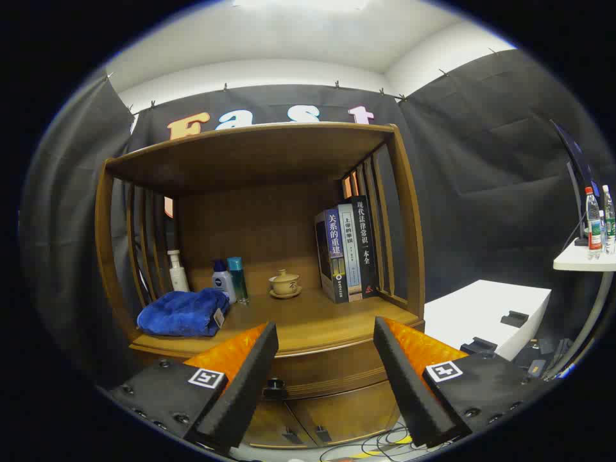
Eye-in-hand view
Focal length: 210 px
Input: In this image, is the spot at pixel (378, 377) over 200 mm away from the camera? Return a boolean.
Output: true
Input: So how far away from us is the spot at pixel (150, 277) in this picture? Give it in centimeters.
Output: 39.0 cm
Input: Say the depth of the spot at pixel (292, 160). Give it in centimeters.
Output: 45.2 cm
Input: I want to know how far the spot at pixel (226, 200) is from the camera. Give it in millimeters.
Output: 648 mm
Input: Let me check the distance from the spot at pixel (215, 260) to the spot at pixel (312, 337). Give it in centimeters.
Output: 38.1 cm
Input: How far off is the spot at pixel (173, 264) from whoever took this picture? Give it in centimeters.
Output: 50.0 cm
